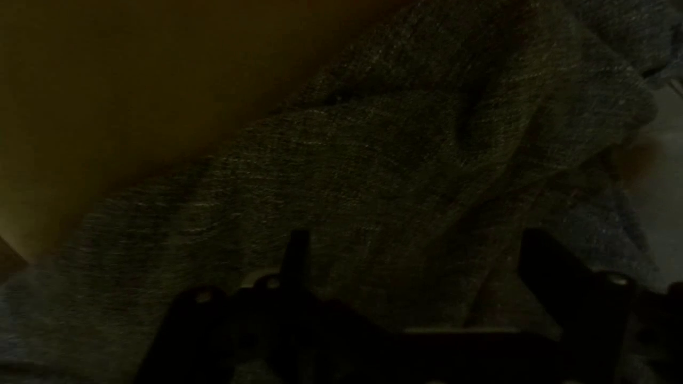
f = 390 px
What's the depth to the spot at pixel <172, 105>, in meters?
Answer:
0.357 m
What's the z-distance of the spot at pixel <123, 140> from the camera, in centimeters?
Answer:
36.4 cm
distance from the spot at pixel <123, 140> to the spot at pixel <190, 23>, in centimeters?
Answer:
12.6 cm
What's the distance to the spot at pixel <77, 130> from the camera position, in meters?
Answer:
0.349 m
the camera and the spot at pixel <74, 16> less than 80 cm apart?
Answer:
yes
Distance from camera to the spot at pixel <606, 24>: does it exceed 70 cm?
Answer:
no
